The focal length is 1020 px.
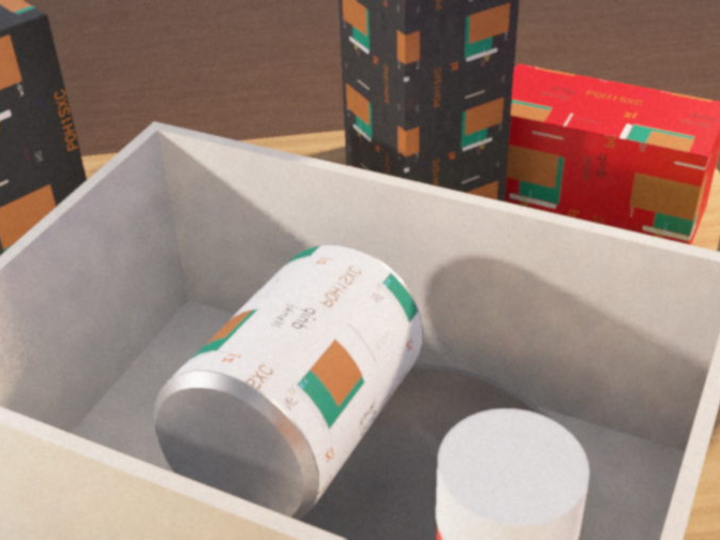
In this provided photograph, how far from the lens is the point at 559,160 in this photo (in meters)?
0.611

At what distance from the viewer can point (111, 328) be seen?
0.530 m

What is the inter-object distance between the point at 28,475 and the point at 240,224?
0.196 meters

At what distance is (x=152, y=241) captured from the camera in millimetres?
546

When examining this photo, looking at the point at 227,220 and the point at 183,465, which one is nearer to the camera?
the point at 183,465

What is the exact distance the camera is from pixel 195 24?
8.780 feet

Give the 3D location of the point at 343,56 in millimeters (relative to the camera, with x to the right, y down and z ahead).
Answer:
(-9, -120, 570)

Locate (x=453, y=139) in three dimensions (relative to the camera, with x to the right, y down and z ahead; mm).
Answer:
(51, -71, 559)

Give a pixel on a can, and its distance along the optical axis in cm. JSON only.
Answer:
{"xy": [291, 380], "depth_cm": 37.8}

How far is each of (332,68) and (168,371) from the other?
198.7 centimetres

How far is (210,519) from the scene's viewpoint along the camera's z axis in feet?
1.127

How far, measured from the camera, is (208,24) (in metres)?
2.673

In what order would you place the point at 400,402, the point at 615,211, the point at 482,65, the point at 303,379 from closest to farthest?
1. the point at 303,379
2. the point at 400,402
3. the point at 482,65
4. the point at 615,211

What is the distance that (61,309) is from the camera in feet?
1.594

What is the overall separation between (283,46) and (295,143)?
1.892 meters

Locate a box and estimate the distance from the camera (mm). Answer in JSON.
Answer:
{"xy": [612, 152], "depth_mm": 592}

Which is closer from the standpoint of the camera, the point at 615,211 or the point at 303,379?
the point at 303,379

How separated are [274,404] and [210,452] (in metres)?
0.042

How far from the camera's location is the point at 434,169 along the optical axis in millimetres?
564
